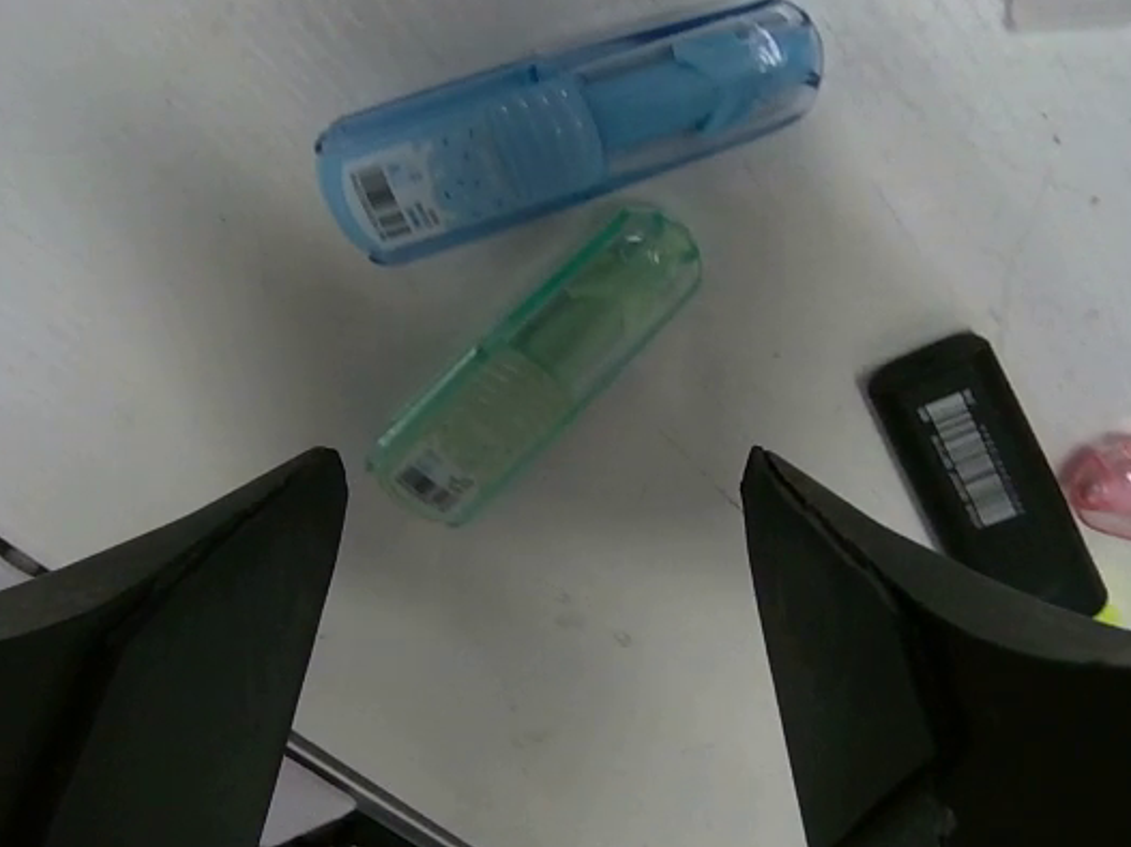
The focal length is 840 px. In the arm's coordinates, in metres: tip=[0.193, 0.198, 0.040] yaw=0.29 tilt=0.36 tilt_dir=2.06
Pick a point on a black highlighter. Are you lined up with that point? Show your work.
Black highlighter: at (975, 472)
Going straight down, the gripper lands at: (553, 412)
Gap right in the picture ≈ 0.084 m
Gap up in the picture ≈ -0.009 m
Picture right, in the arm's axes = (cos(yaw), sin(yaw)) = (cos(0.29), sin(0.29)) = (0.958, 0.286)
Picture up, in the arm's axes = (-sin(yaw), cos(yaw)) = (-0.286, 0.958)
Move = gap right · picture right + gap up · picture up = 0.084 · (0.958, 0.286) + (-0.009) · (-0.286, 0.958) = (0.083, 0.015) m
Target = tip + move = (0.193, 0.198) + (0.083, 0.015) = (0.276, 0.213) m
Distance to move = √(0.083² + 0.015²) = 0.084 m
Lined up (within 0.02 m)? 0.084 ≥ 0.02, so no
